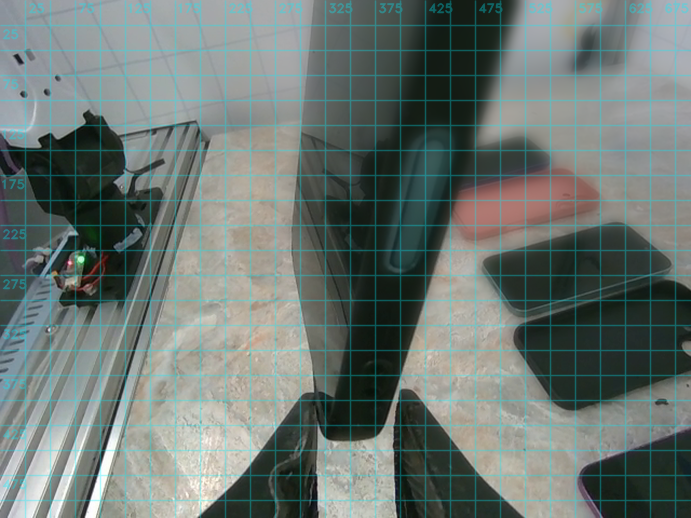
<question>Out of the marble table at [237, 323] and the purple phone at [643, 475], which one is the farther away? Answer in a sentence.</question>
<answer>The marble table, it's more distant.</answer>
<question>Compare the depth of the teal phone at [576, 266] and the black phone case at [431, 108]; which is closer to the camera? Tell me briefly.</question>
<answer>The black phone case.</answer>
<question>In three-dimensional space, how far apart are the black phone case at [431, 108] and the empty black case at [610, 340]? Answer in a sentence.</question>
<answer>My estimate is 34.2cm.</answer>
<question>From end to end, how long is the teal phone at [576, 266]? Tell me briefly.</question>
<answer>About 15.0cm, I think.</answer>
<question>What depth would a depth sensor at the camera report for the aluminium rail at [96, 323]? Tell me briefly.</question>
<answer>About 41.3cm from the camera.</answer>
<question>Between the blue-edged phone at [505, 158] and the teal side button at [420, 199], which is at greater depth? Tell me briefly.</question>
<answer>The blue-edged phone, I'd say.</answer>
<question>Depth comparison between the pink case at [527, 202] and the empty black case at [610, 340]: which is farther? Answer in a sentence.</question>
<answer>The pink case, it's more distant.</answer>
